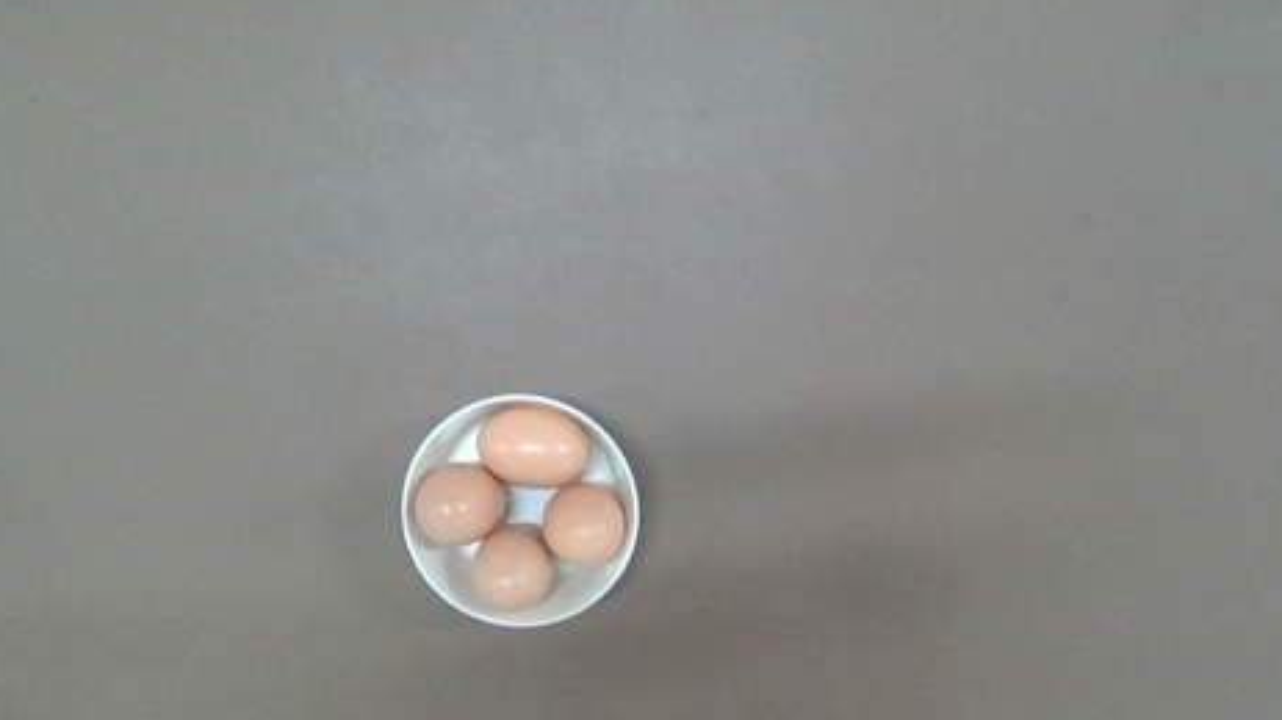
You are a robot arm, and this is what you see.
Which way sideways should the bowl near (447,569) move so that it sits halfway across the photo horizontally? right
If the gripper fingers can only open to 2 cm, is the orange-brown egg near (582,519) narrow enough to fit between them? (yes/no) No.
